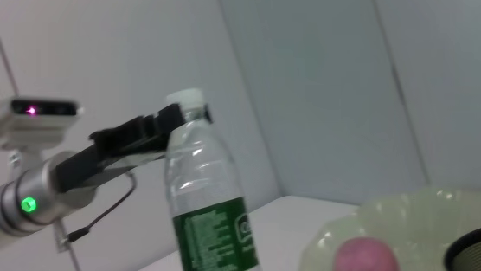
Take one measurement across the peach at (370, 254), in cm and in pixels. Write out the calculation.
Real size: about 5.9 cm
Endpoints: (336, 254), (394, 254)
Apparent size = 394 - 336 = 58 px
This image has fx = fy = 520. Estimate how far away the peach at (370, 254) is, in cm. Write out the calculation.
Distance from the camera = focal length * real size / apparent size = 520 * 5.9 / 58 = 52.9 cm
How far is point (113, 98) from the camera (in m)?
0.890
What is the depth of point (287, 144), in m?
0.960
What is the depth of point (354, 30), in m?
0.720
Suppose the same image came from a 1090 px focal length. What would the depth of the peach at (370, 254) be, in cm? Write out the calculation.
Distance from the camera = focal length * real size / apparent size = 1090 * 5.9 / 58 = 110.9 cm
